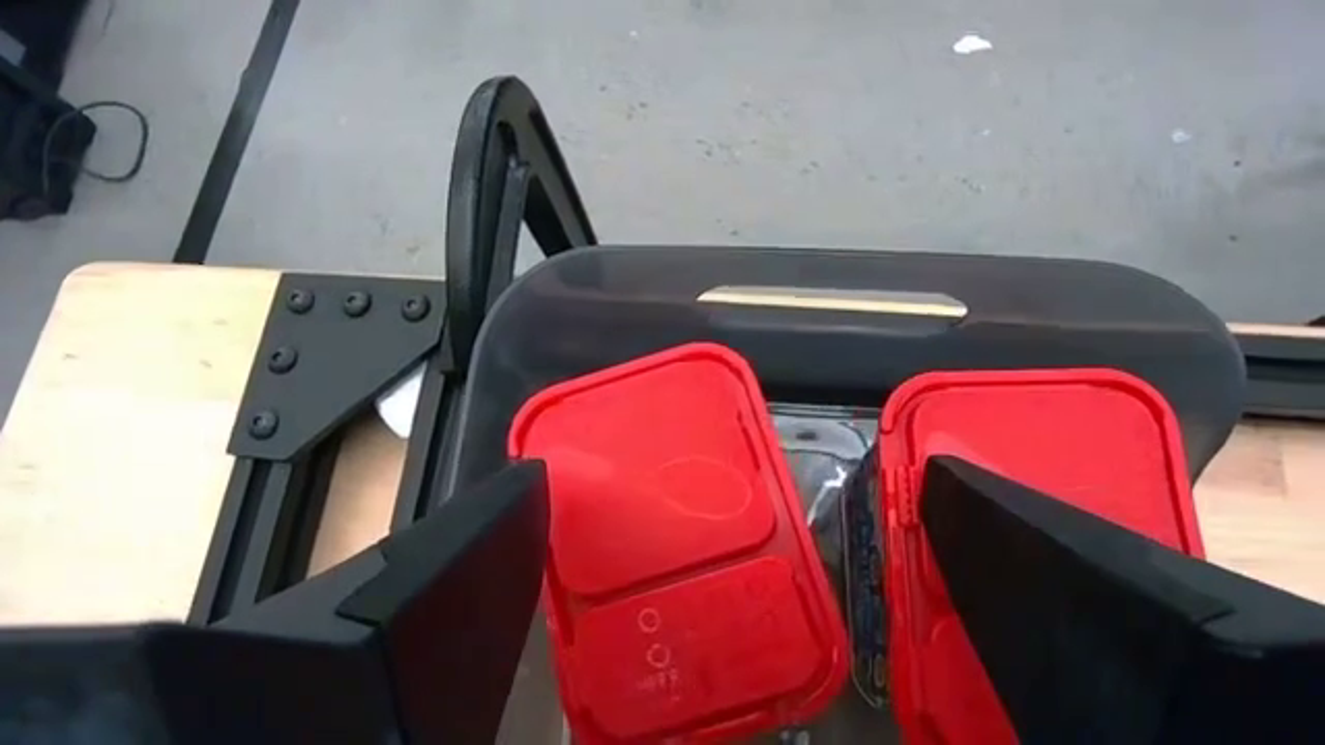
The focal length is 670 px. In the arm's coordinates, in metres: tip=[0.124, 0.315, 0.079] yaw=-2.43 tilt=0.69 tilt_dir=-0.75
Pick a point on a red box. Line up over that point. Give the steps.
Red box: at (688, 592)
Going straight down, the gripper lands at: (729, 496)
Error right in the picture ≈ -0.007 m
Error up in the picture ≈ -0.015 m
Picture right, in the arm's axes = (cos(yaw), sin(yaw)) = (cos(-2.43), sin(-2.43)) = (-0.757, -0.653)
Picture up, in the arm's axes = (-sin(yaw), cos(yaw)) = (0.653, -0.757)
Move = error right × picture right + error up × picture up = -0.007 × (-0.757, -0.653) + (-0.015) × (0.653, -0.757) = (-0.004, 0.016) m
Target = tip + move = (0.124, 0.315) + (-0.004, 0.016) = (0.120, 0.331) m
Length of the move = √((-0.004)² + 0.016²) = 0.016 m
Lined up before moving (within 0.02 m)? 0.016 < 0.02, so yes
